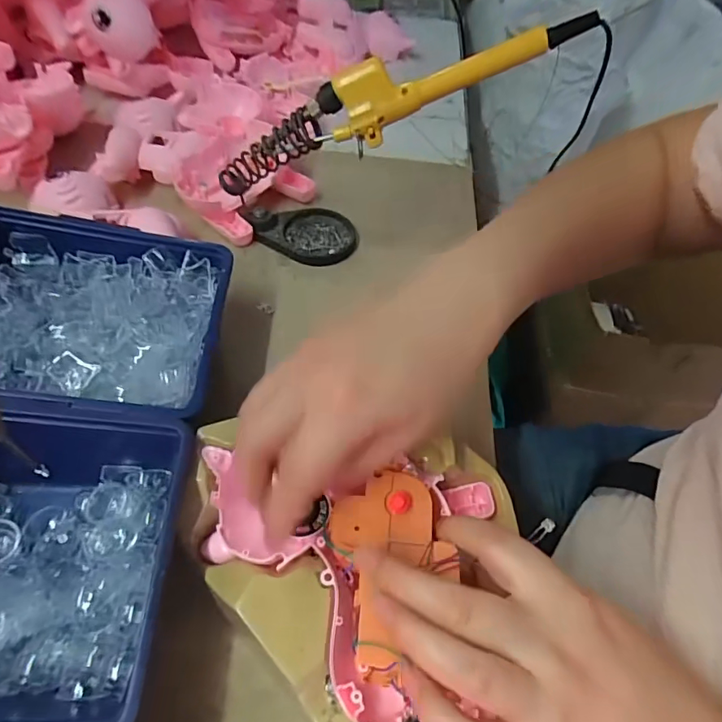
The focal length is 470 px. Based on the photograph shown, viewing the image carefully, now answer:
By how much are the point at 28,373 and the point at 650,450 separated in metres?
0.438

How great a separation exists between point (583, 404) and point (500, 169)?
0.408 meters

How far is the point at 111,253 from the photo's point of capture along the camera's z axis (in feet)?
1.069

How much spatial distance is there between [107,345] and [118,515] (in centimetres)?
11.2

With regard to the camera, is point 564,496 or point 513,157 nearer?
point 564,496

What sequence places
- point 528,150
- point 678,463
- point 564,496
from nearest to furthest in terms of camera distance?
point 678,463 → point 564,496 → point 528,150

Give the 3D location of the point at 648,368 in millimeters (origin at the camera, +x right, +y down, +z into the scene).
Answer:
(454, 14, 759)

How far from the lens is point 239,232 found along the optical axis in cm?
42.1

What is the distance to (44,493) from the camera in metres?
0.276

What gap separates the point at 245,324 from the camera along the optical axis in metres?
0.364

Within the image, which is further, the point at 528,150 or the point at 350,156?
the point at 528,150

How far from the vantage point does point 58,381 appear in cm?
28.1

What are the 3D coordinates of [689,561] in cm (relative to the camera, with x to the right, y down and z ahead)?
(17.0, 10.4, 24.4)

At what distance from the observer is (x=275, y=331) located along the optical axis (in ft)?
1.248

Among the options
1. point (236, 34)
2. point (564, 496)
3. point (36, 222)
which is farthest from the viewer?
point (236, 34)

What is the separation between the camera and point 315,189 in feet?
1.496

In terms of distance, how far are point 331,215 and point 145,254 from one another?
0.609 feet

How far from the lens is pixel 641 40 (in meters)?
0.891

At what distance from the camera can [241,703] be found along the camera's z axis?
0.746 ft

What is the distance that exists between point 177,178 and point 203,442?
0.260m

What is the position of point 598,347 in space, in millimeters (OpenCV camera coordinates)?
(373, -19, 756)

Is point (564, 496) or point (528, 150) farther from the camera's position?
point (528, 150)

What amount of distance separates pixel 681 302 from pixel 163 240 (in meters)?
0.636
